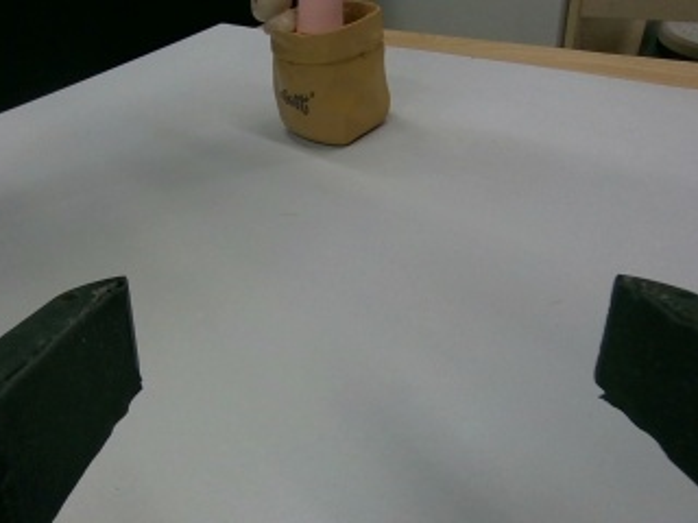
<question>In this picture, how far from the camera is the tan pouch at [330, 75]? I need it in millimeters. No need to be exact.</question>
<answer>300 millimetres</answer>
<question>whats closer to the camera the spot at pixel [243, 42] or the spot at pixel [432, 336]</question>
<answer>the spot at pixel [432, 336]</answer>
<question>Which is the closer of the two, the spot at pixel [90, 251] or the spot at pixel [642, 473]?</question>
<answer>the spot at pixel [642, 473]</answer>
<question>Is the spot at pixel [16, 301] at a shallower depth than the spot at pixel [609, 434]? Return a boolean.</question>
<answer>false</answer>
